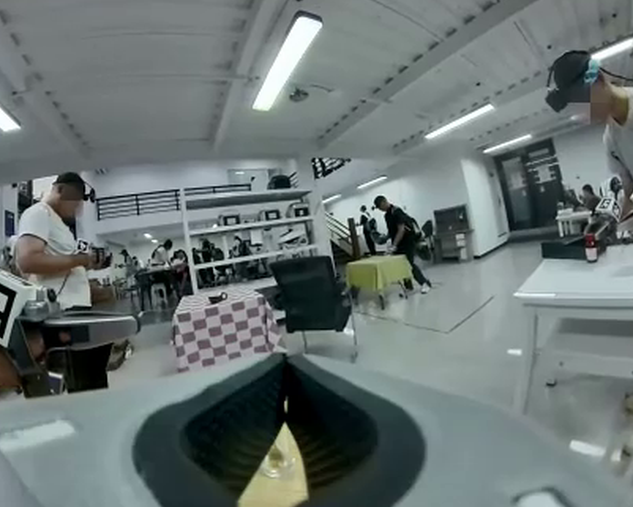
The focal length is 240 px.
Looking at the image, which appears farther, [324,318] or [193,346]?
[324,318]

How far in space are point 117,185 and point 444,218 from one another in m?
7.725

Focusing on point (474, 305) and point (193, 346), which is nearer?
point (193, 346)

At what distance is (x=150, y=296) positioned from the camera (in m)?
4.306

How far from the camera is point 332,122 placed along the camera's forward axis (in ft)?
12.504

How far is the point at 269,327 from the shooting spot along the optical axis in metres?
1.640

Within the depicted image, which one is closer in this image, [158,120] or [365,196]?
[158,120]

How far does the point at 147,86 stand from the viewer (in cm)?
182.7

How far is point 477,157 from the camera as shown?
17.861 ft

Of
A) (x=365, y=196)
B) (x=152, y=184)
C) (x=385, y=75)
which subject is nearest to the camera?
(x=385, y=75)

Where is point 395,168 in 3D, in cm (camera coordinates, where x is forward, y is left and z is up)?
(582.3, -204.7, 213.2)

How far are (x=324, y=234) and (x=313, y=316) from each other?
257.0cm

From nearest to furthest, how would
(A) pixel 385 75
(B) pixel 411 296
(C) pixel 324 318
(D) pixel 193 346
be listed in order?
1. (D) pixel 193 346
2. (C) pixel 324 318
3. (A) pixel 385 75
4. (B) pixel 411 296

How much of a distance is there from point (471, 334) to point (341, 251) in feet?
11.322

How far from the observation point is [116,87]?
1.644 meters

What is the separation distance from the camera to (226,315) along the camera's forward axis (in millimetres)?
1532

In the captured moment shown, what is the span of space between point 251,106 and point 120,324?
2.639m

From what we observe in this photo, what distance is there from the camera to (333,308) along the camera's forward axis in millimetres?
1832

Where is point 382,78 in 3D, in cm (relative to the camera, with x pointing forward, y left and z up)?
(271.7, -95.5, 229.5)

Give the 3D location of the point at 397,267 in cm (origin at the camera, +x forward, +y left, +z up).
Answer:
(353.1, -119.6, -21.5)

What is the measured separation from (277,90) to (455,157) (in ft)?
15.898

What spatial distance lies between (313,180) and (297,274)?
2932 millimetres

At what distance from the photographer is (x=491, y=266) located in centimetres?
447.9
